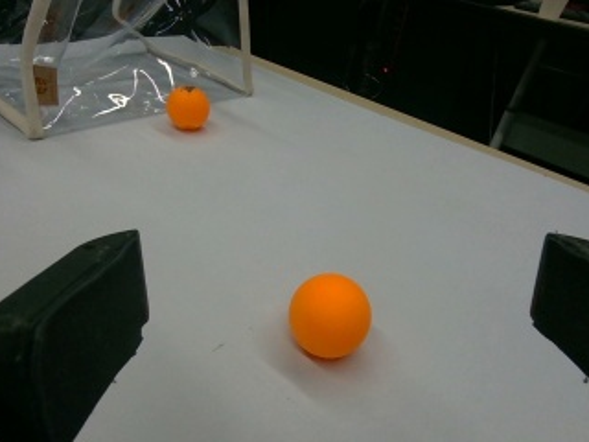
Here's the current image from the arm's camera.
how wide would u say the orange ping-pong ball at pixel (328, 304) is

38 millimetres

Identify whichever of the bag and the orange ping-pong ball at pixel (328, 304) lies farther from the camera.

the bag

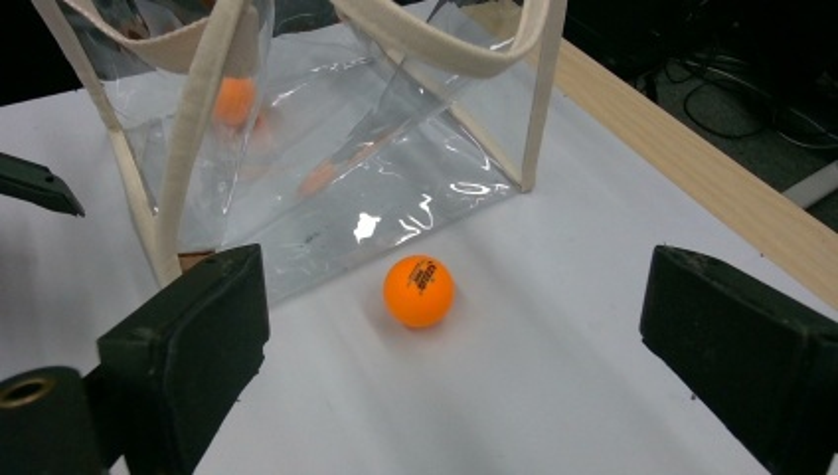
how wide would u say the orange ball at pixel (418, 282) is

38 millimetres

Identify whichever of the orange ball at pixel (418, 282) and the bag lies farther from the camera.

the bag

